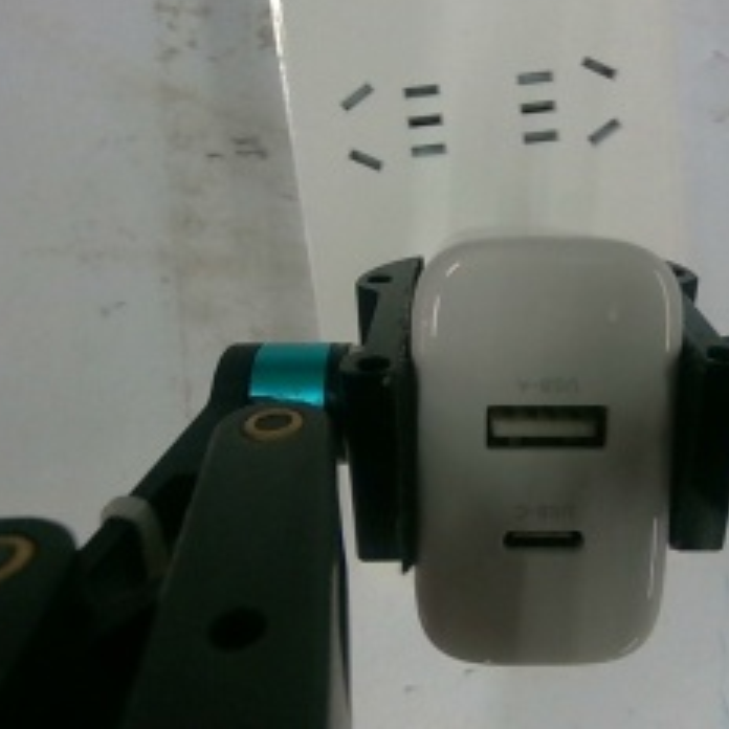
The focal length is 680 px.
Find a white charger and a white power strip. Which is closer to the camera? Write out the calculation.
White charger: pixel (545, 337), depth ≈ 9.2 cm
White power strip: pixel (482, 89), depth ≈ 14.9 cm
Depths: 9.2 < 14.9
Closer: white charger
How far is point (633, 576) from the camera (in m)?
0.097
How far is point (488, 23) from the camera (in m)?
0.146
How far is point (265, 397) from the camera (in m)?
0.094
